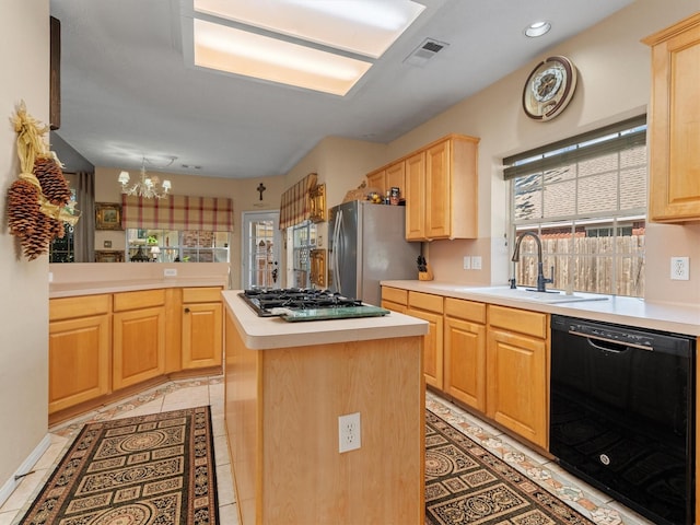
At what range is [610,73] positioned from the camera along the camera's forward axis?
2.25 metres

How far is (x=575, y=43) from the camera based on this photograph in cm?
245

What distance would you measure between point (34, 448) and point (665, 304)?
3.45 meters

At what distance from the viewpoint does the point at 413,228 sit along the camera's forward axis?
3.74 meters

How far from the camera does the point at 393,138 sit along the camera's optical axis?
179 inches

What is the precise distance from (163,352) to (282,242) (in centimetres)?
382

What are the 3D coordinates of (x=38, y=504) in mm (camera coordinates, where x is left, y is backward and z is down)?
(1380, -1625, 1074)

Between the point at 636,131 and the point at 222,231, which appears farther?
the point at 222,231

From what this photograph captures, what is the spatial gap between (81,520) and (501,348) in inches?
88.9

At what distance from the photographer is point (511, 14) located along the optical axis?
224 centimetres

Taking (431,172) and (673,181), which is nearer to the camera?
(673,181)

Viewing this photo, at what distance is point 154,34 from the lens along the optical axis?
8.17 ft

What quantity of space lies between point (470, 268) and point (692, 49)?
2.09 metres

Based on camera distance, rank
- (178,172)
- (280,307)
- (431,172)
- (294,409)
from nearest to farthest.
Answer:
(294,409) → (280,307) → (431,172) → (178,172)

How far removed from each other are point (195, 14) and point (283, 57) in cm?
101

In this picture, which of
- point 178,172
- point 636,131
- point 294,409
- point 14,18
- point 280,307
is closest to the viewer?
point 294,409

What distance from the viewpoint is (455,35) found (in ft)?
8.07

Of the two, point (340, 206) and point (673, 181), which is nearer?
point (673, 181)

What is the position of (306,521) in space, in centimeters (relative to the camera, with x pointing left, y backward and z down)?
(13, -113, 80)

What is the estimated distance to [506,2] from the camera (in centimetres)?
214

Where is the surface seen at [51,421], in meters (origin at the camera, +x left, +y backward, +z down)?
(1.92, -2.36, 1.03)

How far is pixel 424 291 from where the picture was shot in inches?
118

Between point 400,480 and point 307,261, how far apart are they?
427 centimetres
